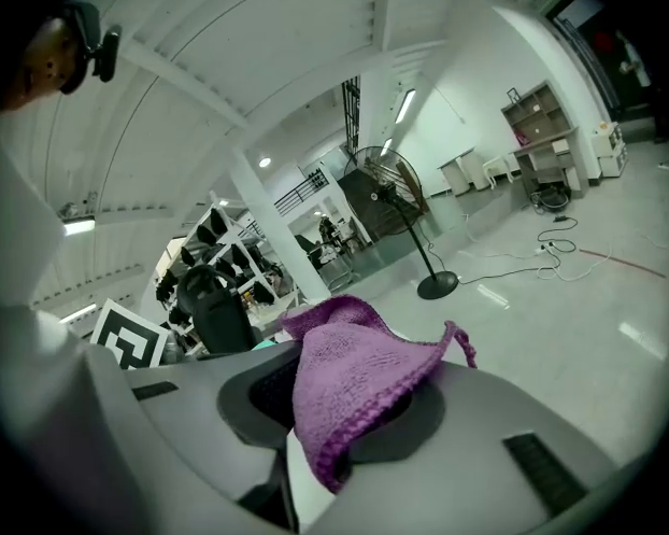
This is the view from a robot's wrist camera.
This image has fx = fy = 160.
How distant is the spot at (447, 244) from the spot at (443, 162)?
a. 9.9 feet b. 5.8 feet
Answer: a
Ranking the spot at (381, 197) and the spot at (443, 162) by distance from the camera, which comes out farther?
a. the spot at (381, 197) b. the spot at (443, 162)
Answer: b
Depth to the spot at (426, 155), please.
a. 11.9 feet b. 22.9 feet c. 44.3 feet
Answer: a
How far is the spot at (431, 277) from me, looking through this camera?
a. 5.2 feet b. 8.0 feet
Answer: a
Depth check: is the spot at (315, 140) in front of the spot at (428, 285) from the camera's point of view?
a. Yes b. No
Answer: b
